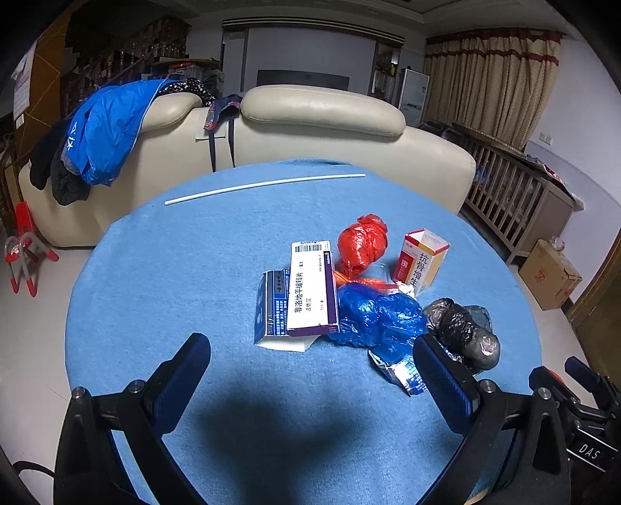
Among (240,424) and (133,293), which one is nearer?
(240,424)

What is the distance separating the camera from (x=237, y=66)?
10.020 feet

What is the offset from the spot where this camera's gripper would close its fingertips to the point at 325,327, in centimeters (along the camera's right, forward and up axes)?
(1.4, 7.9, -2.0)

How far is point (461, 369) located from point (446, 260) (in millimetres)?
392

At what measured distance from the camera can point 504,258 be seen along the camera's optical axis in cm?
155.5

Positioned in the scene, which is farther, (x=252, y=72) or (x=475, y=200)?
(x=252, y=72)

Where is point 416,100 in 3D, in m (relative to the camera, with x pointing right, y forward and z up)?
(1.999, 3.338, 3.092)

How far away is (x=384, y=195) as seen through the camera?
1.932 ft

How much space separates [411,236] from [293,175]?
0.421 meters

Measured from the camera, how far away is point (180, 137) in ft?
2.057

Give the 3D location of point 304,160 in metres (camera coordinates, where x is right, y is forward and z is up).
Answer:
(-0.015, 0.704, 0.334)

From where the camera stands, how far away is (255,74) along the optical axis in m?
3.212

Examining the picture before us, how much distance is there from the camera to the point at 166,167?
68.7 centimetres

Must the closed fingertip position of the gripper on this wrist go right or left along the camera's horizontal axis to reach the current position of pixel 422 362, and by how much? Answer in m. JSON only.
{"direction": "right", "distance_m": 0.050}

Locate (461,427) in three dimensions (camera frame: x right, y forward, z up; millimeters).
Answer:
(51, 54, -54)

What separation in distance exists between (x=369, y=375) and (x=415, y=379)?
50 mm

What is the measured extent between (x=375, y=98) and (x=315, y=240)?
598 mm

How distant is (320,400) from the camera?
20.3 cm

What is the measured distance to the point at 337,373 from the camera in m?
0.227

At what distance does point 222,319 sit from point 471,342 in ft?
0.964

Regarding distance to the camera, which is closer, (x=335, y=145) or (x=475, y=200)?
(x=335, y=145)

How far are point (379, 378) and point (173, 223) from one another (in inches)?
16.63

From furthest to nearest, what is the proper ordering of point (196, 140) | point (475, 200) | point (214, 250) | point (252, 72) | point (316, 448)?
point (252, 72) > point (475, 200) > point (196, 140) > point (214, 250) > point (316, 448)

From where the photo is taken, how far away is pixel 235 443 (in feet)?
0.526

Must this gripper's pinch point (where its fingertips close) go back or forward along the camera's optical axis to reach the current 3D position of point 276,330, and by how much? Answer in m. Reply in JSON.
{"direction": "forward", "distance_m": 0.095}

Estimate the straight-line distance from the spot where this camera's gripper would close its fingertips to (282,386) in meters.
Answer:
0.118

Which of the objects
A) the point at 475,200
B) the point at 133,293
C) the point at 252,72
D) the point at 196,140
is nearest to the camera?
the point at 133,293
